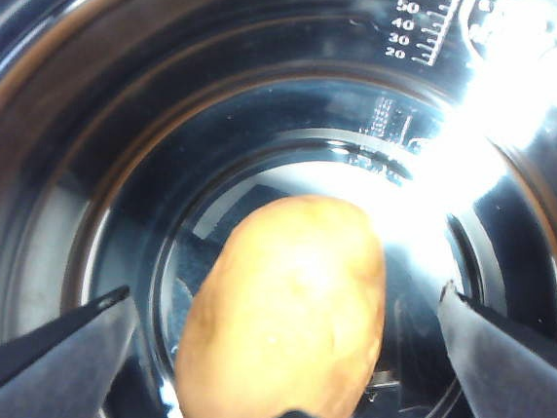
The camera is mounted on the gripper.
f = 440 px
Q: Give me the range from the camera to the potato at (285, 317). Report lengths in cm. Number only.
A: 11.0
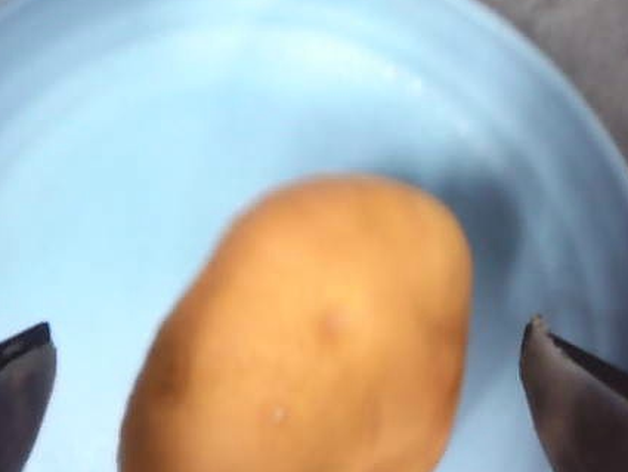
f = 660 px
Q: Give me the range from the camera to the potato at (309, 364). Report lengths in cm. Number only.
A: 11.2
